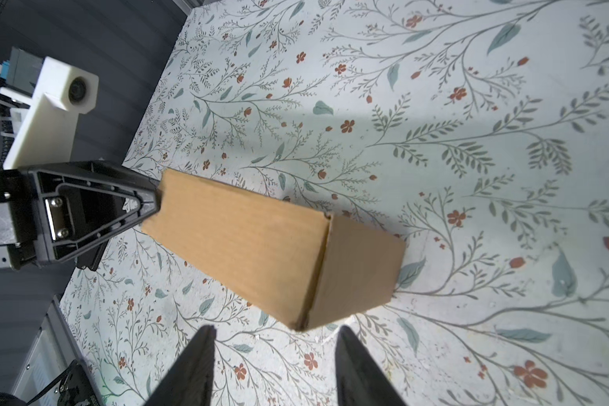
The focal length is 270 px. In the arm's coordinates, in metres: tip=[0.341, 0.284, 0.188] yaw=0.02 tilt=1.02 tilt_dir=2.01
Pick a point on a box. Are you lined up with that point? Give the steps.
Box: at (305, 262)
Spot straight below the gripper: (305, 335)
Offset right in the image ~ 0.005 m
Offset up in the image ~ 0.028 m
Image right, in the arm's axes = (cos(yaw), sin(yaw)) = (cos(0.02), sin(0.02)) = (1.000, 0.020)
Image up, in the arm's axes = (-sin(yaw), cos(yaw)) = (-0.020, 1.000)
Move = offset right * image right + offset up * image up = 0.005 * (1.000, 0.020) + 0.028 * (-0.020, 1.000) = (0.004, 0.028) m
Target = tip + move = (0.341, 0.284) + (0.004, 0.028) = (0.345, 0.312) m
Distance to move = sqrt(0.004**2 + 0.028**2) = 0.028 m
Lined up (within 0.02 m)? 0.028 >= 0.02, so no
